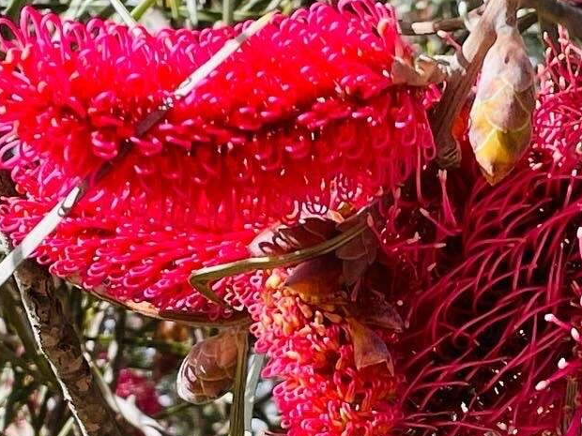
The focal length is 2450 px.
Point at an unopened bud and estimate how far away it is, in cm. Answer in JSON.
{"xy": [503, 106], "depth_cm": 31.4}
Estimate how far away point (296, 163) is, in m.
0.320
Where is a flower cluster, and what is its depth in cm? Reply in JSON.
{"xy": [579, 334], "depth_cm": 35.7}
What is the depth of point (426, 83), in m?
0.326
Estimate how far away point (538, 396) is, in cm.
36.2
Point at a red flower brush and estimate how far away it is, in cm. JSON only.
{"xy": [194, 140], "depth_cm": 31.4}
